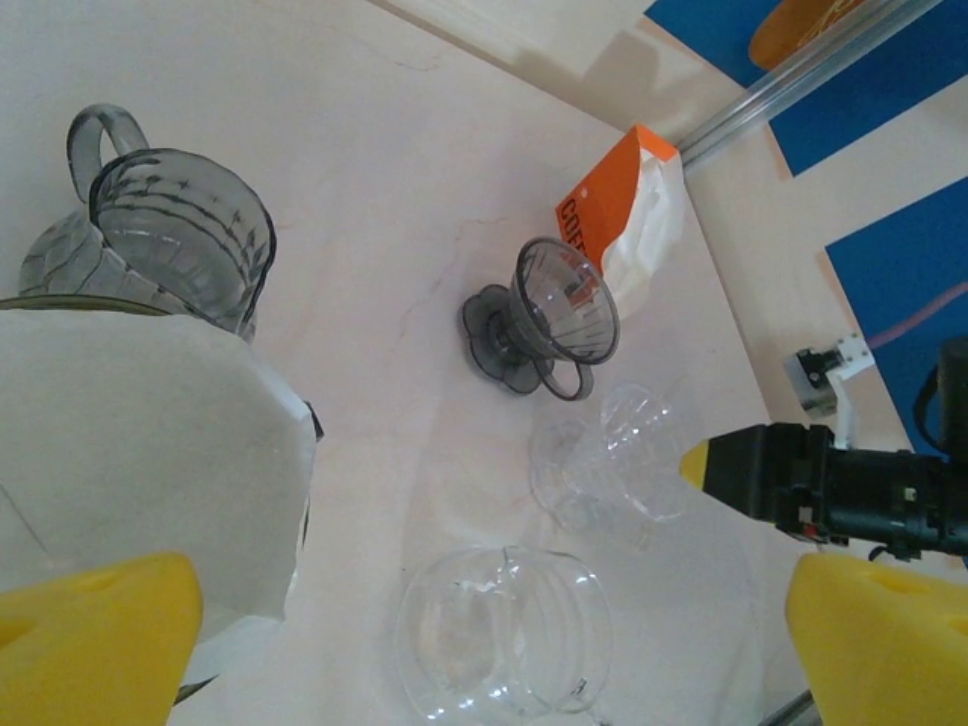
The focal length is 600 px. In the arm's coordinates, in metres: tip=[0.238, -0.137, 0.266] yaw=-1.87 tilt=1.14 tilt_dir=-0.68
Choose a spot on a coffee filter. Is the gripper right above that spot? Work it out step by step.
Coffee filter: pixel (152, 439)
Spot straight below the gripper: (294, 634)
Error right in the image: about -0.040 m
Error up in the image: about 0.052 m
Image right, in the arm's axes = (cos(yaw), sin(yaw)) = (cos(-1.87), sin(-1.87)) = (-0.295, -0.956)
Image up, in the arm's axes = (-sin(yaw), cos(yaw)) = (0.956, -0.295)
Move = error right * image right + error up * image up = -0.040 * (-0.295, -0.956) + 0.052 * (0.956, -0.295) = (0.062, 0.023) m
New position = tip + move = (0.238, -0.137) + (0.062, 0.023) = (0.300, -0.114) m
Length of the move = sqrt(0.062^2 + 0.023^2) = 0.066 m
Lined up (within 0.02 m)? 0.066 >= 0.02, so no
